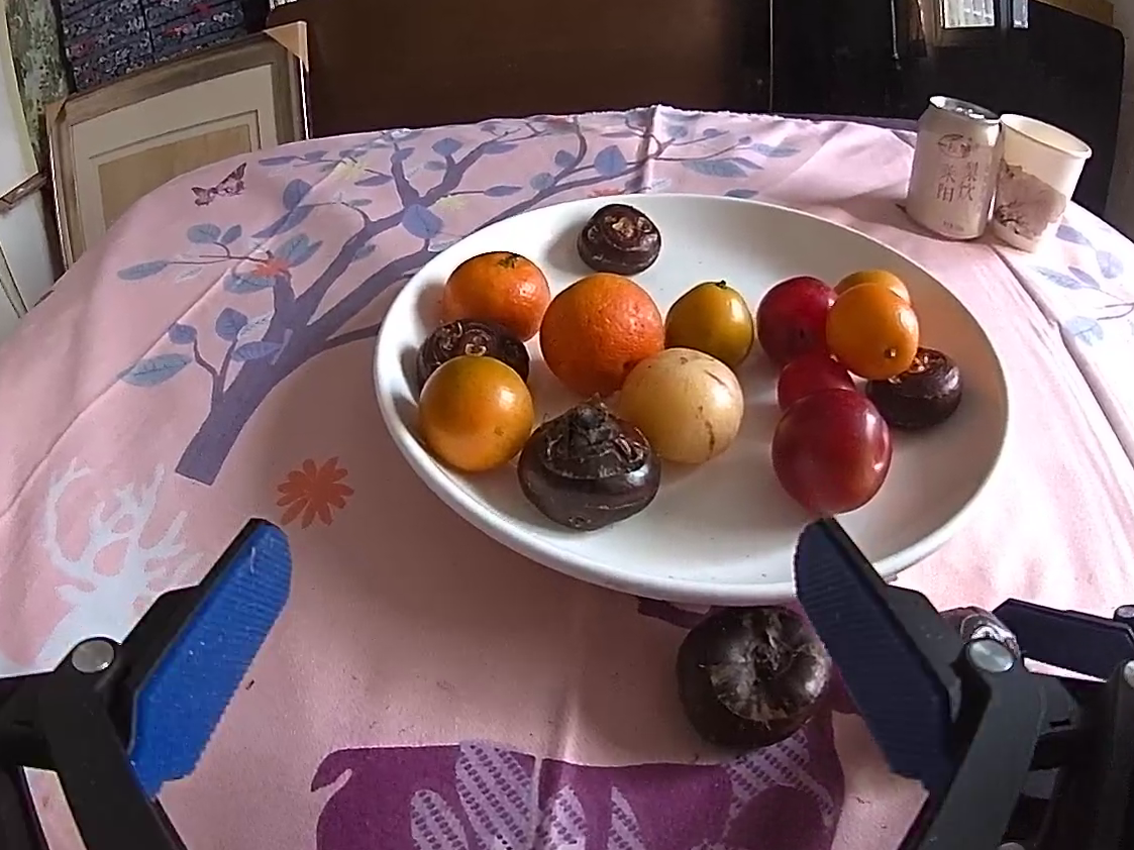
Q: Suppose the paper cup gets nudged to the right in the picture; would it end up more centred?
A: No
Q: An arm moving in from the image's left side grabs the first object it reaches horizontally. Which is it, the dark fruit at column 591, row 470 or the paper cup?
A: The dark fruit
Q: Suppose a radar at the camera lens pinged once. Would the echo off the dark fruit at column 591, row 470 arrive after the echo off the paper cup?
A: No
